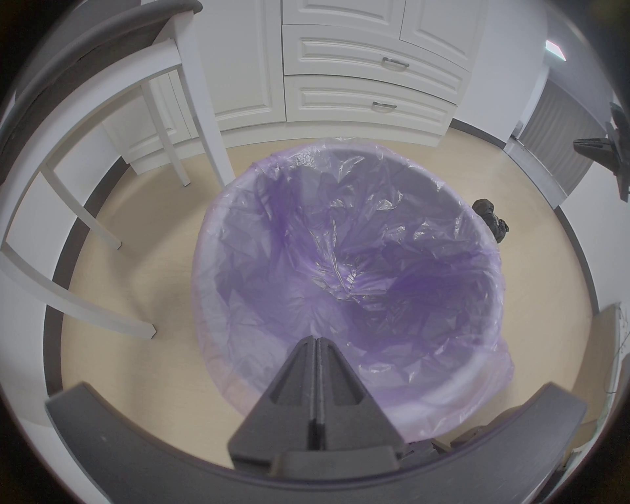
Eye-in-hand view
**Question:** Measure how much further back the surface at x=246, y=157 is relative to the surface at x=219, y=269. Tell me briefly.
**Answer:** Approximately 0.476 metres.

**Question:** How far into the scene is the surface at x=243, y=199, counting from the camera? Answer in a sentence.
**Answer:** Its depth is about 0.127 metres.

**Question:** What's the distance from my viewpoint to the surface at x=304, y=104? Tell me briefly.
**Answer:** Roughly 0.517 metres.

**Question:** Depth to the surface at x=452, y=165, please. Answer in a sentence.
**Answer:** I'd say 0.639 metres.

**Question:** The surface at x=243, y=199 and the surface at x=452, y=165: distance? Tell me briefly.
**Answer:** Straight line: 0.984 metres.

**Question:** Find the depth of the surface at x=195, y=186. Tell me briefly.
**Answer:** 0.490 metres from the camera.

**Question:** So how far away from us is the surface at x=161, y=204 in this picture? Answer in a sentence.
**Answer:** It's about 0.449 metres away.

